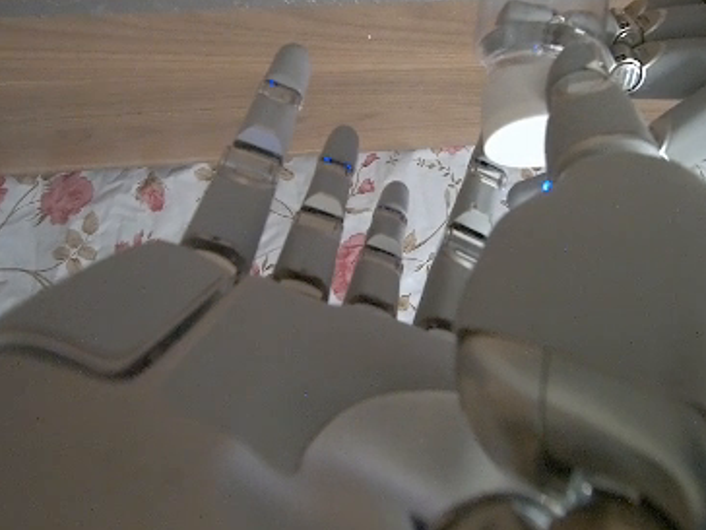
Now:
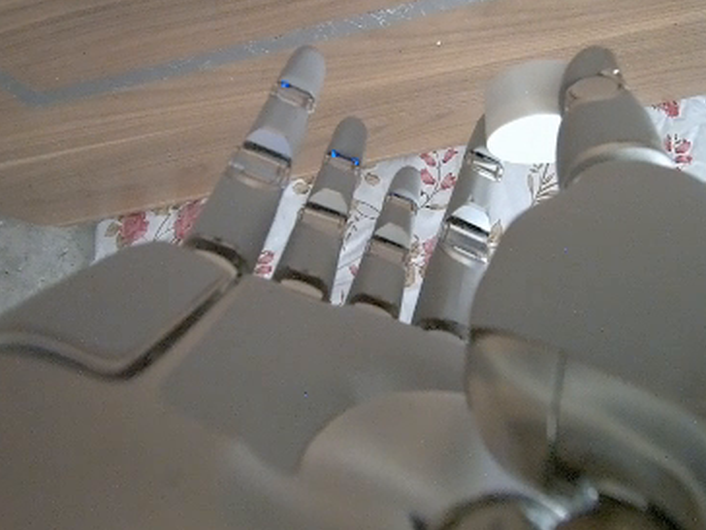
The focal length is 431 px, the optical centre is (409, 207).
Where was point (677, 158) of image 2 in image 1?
hidden
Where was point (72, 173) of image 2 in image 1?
out of view
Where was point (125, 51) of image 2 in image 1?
out of view
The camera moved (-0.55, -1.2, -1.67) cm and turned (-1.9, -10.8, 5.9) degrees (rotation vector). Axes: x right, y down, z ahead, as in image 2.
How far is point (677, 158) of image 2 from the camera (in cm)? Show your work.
Same point in image 1: hidden, so can't triangulate
Estimated depth ≈ 57.4 cm
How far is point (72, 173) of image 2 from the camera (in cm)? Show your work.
Same point in image 1: out of view, so can't triangulate
Estimated depth ≈ 49.7 cm
